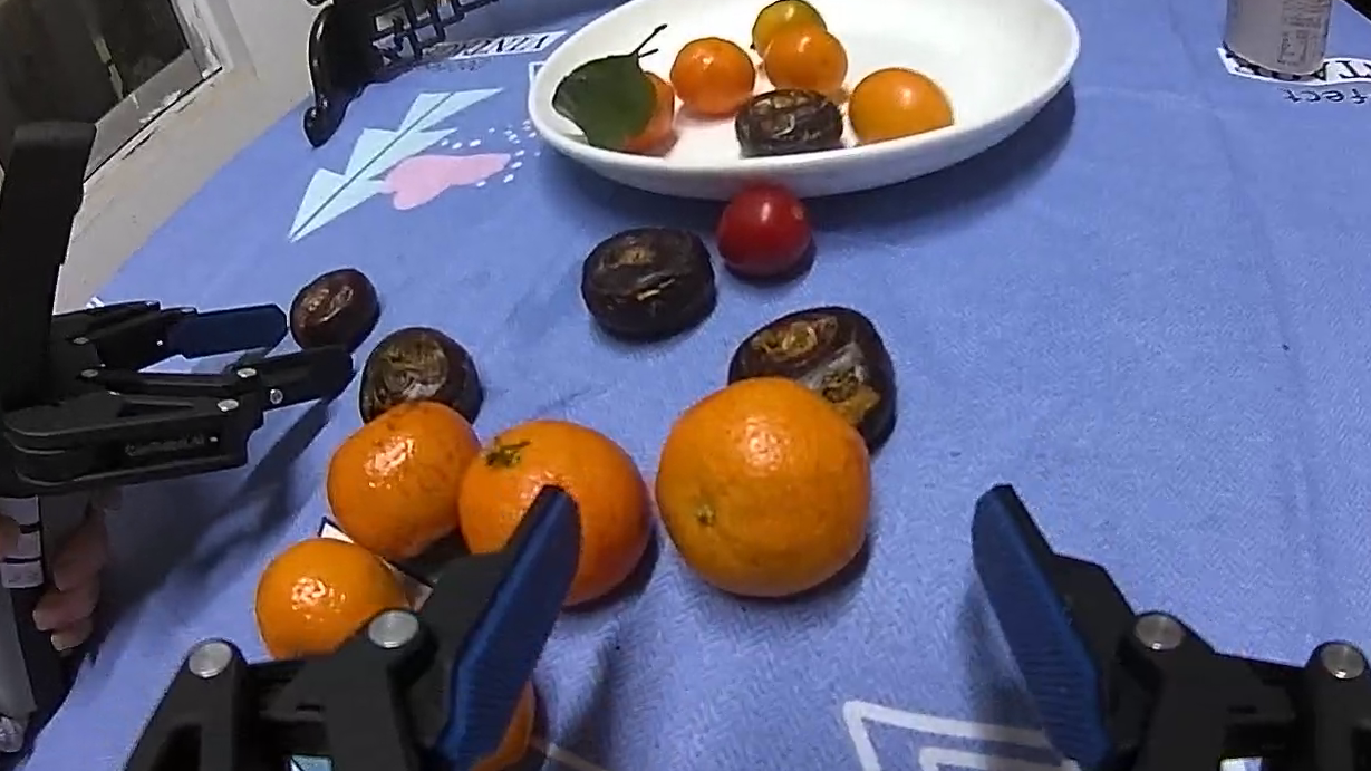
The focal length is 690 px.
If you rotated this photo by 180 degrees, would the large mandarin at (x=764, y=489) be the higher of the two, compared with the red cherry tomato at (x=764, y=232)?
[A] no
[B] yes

B

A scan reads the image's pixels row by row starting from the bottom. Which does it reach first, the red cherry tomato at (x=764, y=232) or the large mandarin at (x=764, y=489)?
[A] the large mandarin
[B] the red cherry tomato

A

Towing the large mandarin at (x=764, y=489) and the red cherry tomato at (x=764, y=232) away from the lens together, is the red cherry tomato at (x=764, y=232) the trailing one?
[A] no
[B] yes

A

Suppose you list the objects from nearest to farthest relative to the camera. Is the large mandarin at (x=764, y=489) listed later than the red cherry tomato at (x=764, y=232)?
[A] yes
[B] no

B

